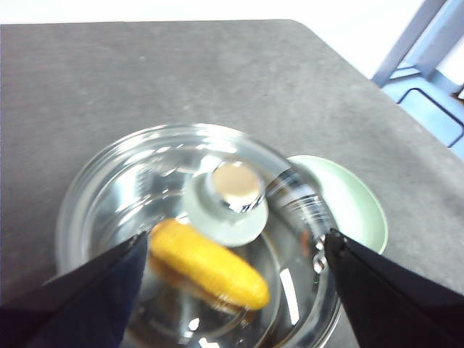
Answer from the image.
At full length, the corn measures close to 4 inches.
